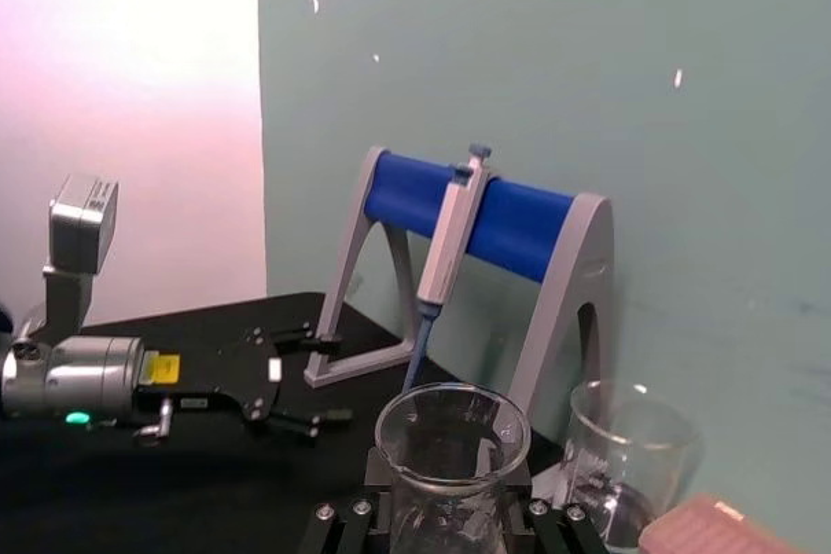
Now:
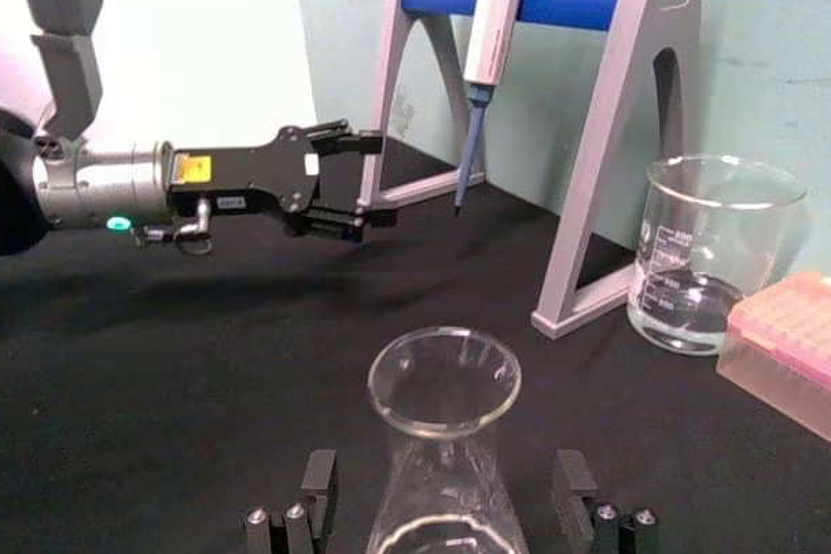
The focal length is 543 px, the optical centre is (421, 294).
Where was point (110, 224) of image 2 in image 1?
[69, 419]
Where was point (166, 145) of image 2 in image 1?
[139, 345]
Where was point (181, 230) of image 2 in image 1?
[142, 430]
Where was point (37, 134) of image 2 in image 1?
[19, 338]
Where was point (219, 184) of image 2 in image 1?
[185, 387]
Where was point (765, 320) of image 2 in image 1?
[670, 546]
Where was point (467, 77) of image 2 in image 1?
[421, 293]
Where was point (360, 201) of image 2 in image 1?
[308, 374]
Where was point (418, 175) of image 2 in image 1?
[365, 346]
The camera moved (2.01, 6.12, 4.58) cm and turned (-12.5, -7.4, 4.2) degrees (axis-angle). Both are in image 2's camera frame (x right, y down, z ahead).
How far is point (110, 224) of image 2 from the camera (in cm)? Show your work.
In image 1: (69, 419)
Lens distortion: small
Without the rotation = (69, 419) rotated by (12.5, 7.4, -4.2) degrees = (174, 314)
Shift in y = 314 - 224 = 90 px
Pixels from centre = 314 - 294 = 20 px
Depth = (focal length · move down - pixels from centre · move ahead) / shift = (543 · 6.12 - 20 · 4.58) / 90 = (3323.16 - 91.6) / 90 = 3231.56 / 90 = 35.9 cm
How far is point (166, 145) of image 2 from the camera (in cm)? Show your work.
In image 1: (139, 345)
Lens distortion: small
Without the rotation = (139, 345) rotated by (12.5, 7.4, -4.2) degrees = (223, 243)
Shift in y = 243 - 145 = 98 px
Pixels from centre = 243 - 294 = -51 px
Depth = (focal length · move down - pixels from centre · move ahead) / shift = (543 · 6.12 - (-51) · 4.58) / 98 = (3323.16 - (-233.58)) / 98 = 3556.74 / 98 = 36.3 cm
